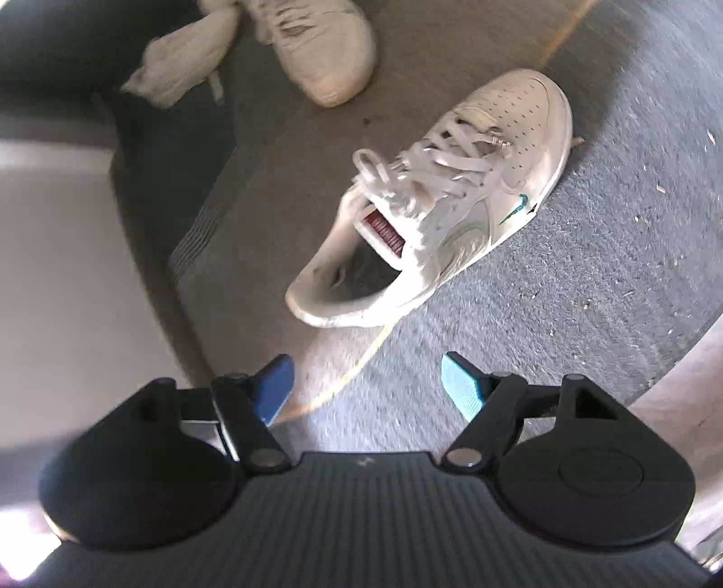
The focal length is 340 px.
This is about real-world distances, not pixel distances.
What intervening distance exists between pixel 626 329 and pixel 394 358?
21.5 cm

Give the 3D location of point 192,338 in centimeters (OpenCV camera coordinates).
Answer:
(-28.1, 8.1, 48.0)

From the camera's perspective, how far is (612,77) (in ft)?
0.660

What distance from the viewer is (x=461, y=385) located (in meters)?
0.109

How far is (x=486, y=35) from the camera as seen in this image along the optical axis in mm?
255

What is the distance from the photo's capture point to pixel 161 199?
1.731ft

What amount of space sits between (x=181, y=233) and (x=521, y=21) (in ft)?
1.825

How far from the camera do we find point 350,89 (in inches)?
11.15

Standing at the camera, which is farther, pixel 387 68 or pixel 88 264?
pixel 88 264

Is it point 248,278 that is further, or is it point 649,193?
point 248,278

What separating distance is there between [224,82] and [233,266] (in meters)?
0.310

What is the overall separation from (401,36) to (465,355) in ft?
1.118

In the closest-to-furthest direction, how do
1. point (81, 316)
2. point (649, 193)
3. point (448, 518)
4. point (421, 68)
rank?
point (448, 518) → point (649, 193) → point (421, 68) → point (81, 316)

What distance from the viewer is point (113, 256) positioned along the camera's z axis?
21.86 inches

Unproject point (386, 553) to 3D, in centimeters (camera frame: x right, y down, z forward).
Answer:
(0.2, 3.7, 3.7)

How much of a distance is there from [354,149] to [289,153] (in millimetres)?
92

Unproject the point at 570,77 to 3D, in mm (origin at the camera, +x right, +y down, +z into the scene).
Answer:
(181, -190, 223)

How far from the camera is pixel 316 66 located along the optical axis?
273 mm

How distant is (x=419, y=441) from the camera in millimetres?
309

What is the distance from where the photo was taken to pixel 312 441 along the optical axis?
374 millimetres

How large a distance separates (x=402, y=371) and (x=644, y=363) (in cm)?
22.5

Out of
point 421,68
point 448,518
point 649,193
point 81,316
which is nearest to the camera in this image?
point 448,518

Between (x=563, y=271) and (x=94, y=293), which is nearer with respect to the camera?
(x=563, y=271)
